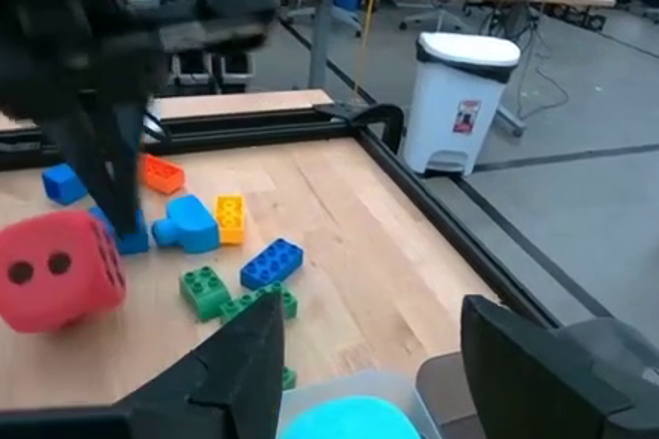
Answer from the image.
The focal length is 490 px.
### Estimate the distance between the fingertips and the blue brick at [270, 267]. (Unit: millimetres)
about 373 millimeters

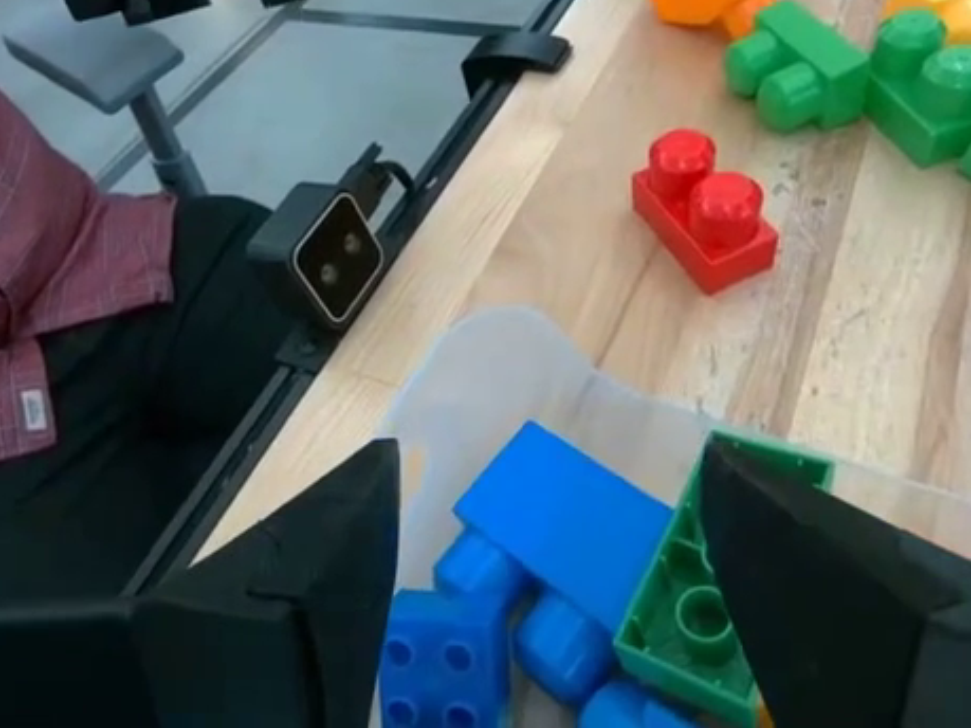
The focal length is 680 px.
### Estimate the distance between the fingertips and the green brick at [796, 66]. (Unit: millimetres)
about 274 millimeters

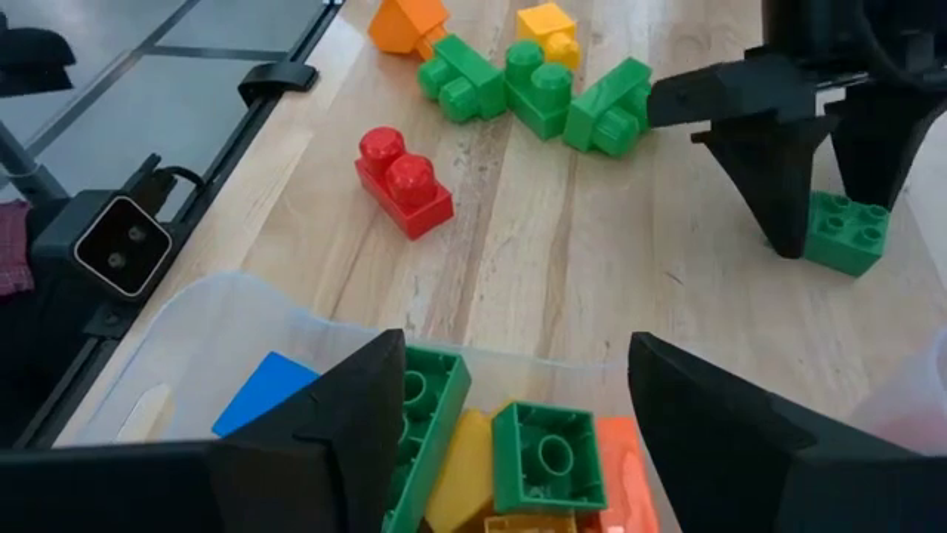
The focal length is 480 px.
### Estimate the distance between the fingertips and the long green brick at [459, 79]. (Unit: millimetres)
about 257 millimeters

